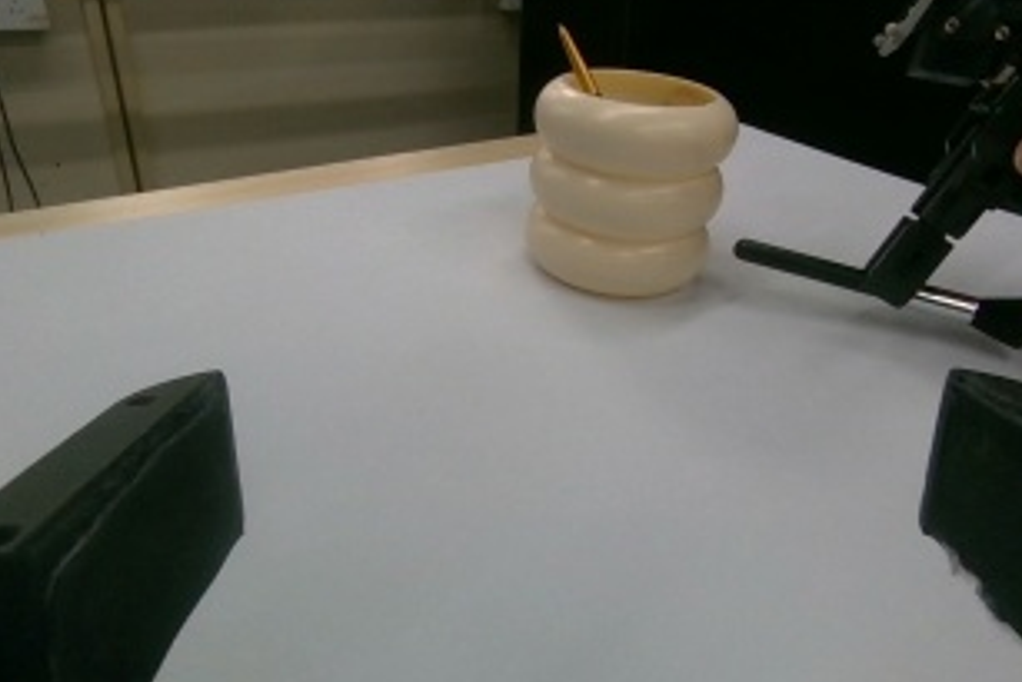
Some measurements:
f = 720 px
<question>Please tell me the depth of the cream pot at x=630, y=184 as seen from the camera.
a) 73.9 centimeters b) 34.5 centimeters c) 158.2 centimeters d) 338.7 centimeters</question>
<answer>b)</answer>
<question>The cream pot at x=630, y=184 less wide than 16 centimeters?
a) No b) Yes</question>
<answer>b)</answer>
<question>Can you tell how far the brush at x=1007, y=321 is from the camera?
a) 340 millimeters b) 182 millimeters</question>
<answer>a)</answer>
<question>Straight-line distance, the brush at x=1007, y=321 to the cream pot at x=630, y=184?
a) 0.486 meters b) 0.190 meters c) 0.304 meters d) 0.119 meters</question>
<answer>b)</answer>
